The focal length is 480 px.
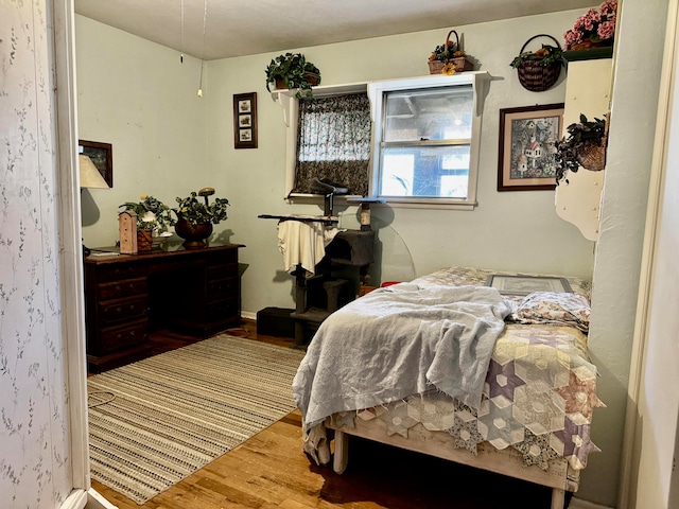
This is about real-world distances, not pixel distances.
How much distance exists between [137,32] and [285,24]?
124cm

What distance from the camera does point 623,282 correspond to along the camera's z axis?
1.69m

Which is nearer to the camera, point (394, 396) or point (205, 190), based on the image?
point (394, 396)

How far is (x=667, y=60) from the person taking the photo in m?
1.47

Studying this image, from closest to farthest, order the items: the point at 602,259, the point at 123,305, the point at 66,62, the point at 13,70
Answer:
the point at 13,70 < the point at 66,62 < the point at 602,259 < the point at 123,305

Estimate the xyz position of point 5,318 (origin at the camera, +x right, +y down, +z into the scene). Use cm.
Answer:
(-78, 15, 111)

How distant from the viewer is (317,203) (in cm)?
414

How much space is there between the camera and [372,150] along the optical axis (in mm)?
3826

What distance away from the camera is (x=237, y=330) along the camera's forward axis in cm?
423

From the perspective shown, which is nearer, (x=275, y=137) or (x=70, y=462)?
(x=70, y=462)

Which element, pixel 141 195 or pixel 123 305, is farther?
pixel 141 195

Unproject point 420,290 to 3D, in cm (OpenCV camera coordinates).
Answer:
(42, 18, 247)

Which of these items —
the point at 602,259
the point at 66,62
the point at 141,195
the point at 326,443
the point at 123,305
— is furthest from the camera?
the point at 141,195

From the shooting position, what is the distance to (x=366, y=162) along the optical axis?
3.86 m

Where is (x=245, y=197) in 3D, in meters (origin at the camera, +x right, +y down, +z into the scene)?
(-0.89, -0.54, 4.50)

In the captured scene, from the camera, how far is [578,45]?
91.4 inches

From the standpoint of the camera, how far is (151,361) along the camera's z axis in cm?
340

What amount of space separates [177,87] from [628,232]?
3.89 m

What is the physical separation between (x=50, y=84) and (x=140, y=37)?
3055mm

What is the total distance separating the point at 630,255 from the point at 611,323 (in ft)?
0.84

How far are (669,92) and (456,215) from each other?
2.14 m

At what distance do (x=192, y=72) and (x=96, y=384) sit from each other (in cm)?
291

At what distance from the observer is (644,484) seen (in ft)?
4.27
